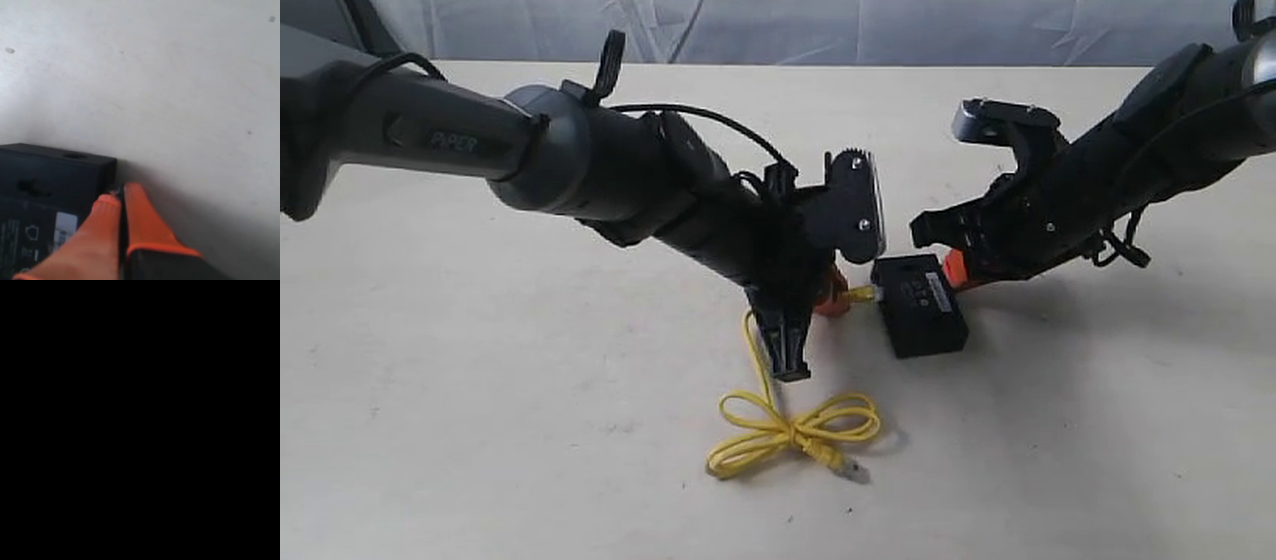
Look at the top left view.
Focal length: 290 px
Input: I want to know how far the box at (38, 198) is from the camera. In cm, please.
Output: 11
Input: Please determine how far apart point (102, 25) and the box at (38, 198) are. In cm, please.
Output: 8
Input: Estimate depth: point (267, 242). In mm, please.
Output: 114
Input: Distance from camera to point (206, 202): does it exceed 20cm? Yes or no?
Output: no
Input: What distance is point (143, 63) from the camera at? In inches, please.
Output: 5
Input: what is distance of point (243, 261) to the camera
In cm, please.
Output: 12
